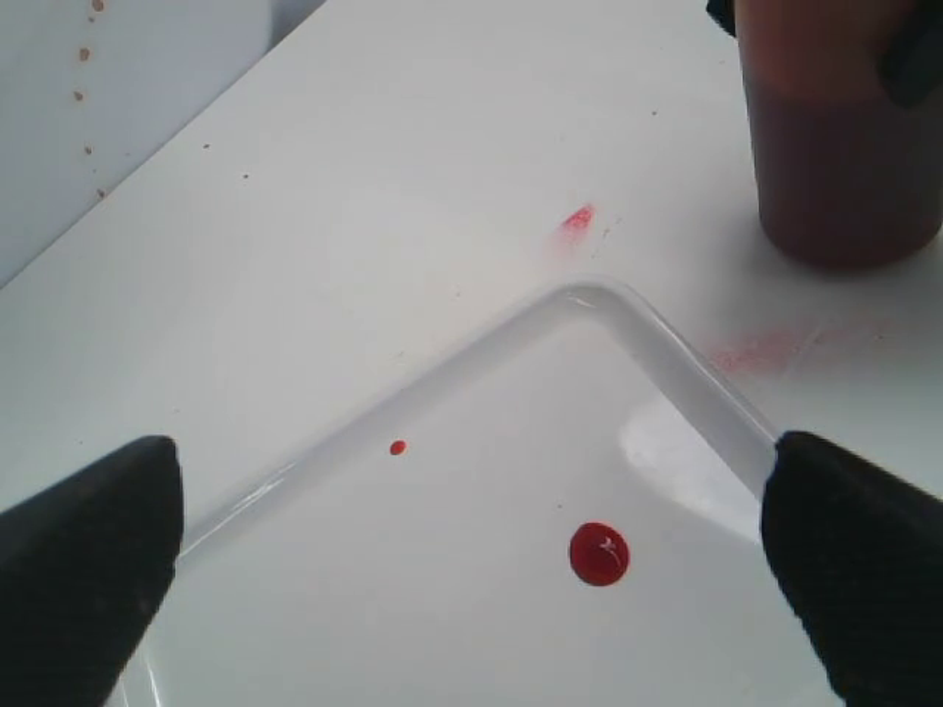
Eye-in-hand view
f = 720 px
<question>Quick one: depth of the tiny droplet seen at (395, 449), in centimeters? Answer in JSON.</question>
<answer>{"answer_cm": 31.0}</answer>
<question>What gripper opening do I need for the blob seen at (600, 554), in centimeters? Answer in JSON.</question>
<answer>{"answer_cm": 2.2}</answer>
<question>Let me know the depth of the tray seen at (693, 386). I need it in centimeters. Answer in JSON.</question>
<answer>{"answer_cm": 28.7}</answer>
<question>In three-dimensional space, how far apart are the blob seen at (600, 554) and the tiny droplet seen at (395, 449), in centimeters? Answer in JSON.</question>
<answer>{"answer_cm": 9.6}</answer>
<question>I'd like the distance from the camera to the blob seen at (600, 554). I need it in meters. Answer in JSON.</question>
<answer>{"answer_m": 0.263}</answer>
